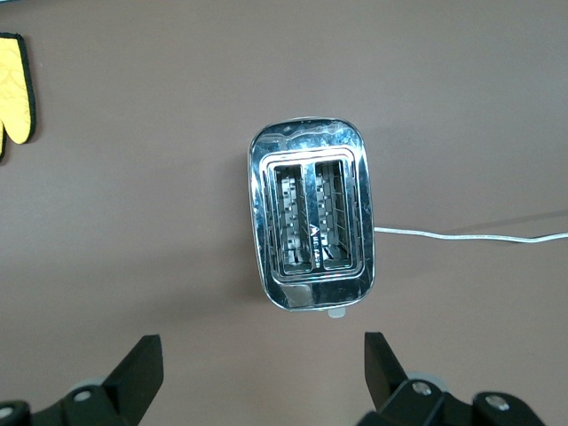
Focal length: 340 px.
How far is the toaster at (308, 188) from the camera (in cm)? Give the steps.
Physical span: about 24.5 cm
Edge pixels: (301, 118), (322, 309)
Span in pixels = sqrt((322 - 301)^2 + (309 - 118)^2) = 192 px
Depth = focal length * physical span / span in pixels = 340 * 24.5 / 192 = 43.4 cm
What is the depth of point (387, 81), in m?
0.60
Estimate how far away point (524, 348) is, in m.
0.64
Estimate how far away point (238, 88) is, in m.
0.60
